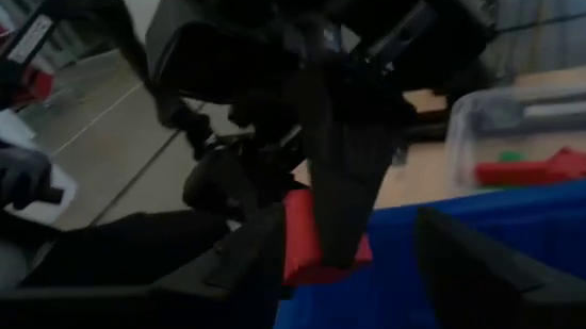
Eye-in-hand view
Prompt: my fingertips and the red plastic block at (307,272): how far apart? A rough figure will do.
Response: About 1 in straight-line.

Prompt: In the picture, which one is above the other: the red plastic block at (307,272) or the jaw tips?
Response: In the picture, the jaw tips are above the red plastic block at (307,272).

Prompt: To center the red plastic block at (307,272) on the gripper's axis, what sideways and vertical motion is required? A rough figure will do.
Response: Move 1 in left and 1 in down.

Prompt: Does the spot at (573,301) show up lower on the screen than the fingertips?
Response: Yes.

